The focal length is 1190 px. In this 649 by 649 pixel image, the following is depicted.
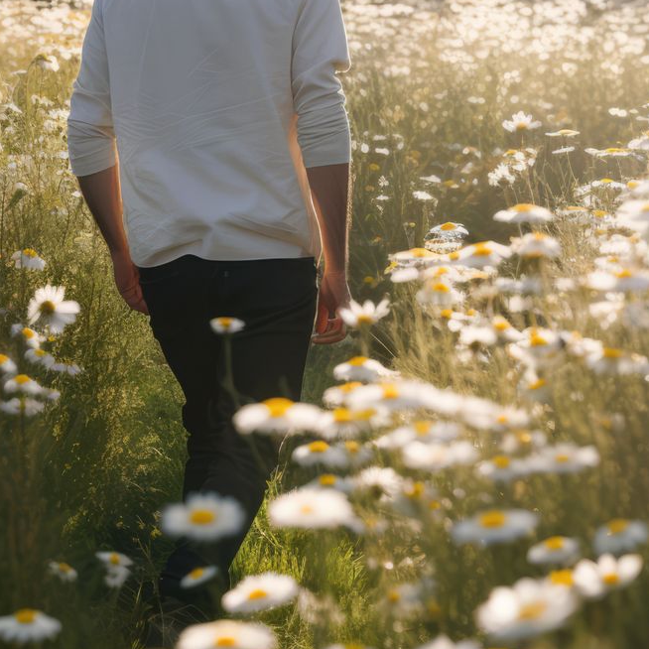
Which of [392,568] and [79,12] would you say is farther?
[79,12]

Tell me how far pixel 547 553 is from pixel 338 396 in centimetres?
48

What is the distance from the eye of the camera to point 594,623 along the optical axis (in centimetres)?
183

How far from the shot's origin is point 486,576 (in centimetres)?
214

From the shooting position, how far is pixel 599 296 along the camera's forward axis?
295cm

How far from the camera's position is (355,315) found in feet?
8.09

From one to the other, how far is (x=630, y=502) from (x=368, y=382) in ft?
1.78

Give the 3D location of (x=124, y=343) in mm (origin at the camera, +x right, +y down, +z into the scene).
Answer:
(-713, 68, 4269)

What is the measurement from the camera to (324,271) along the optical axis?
3081mm

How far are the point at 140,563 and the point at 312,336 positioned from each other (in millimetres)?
1006

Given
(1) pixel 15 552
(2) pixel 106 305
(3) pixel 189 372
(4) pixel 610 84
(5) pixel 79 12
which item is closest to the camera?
(1) pixel 15 552

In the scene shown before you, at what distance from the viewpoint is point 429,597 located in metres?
2.05

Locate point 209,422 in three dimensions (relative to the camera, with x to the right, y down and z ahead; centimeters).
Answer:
(-29, 24, 302)

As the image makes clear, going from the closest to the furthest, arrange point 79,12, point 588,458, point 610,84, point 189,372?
1. point 588,458
2. point 189,372
3. point 610,84
4. point 79,12

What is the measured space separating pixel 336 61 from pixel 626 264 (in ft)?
2.76

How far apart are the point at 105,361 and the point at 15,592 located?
1.83 metres

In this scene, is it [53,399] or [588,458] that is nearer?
[588,458]

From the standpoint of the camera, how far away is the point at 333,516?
5.51 ft

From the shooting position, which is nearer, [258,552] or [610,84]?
[258,552]

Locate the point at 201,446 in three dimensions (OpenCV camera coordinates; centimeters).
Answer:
(-31, 31, 304)

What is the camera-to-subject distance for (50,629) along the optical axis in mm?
1930

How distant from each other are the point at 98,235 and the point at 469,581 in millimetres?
2908

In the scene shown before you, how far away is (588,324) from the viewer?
2748 millimetres
